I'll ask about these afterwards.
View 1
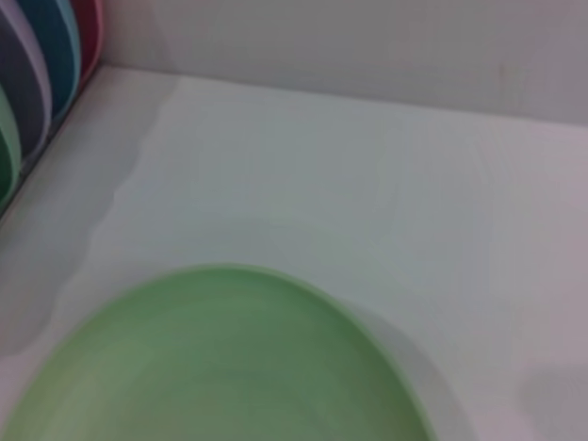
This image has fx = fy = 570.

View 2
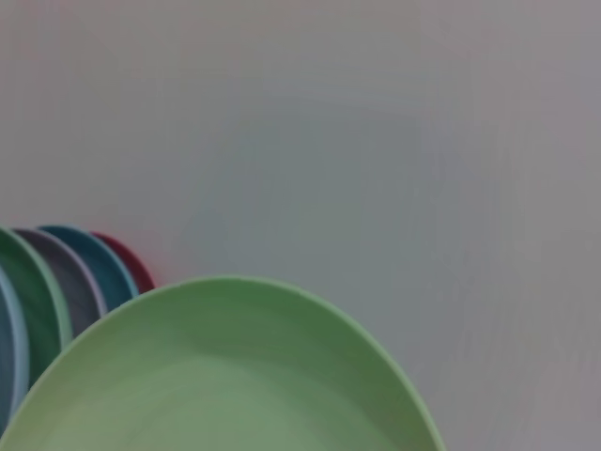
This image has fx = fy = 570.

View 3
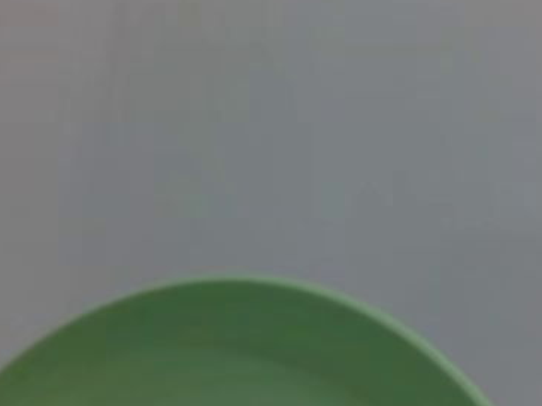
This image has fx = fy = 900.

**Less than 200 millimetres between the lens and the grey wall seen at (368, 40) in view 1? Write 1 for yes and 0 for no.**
0

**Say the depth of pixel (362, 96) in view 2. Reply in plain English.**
Around 407 millimetres.

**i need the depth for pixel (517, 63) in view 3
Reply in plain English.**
It's roughly 515 millimetres from the lens.

